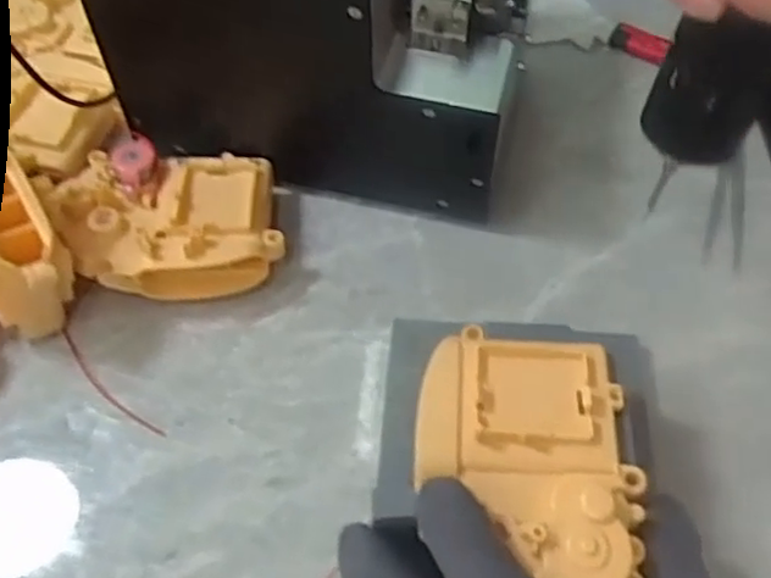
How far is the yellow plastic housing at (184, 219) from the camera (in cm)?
35.7
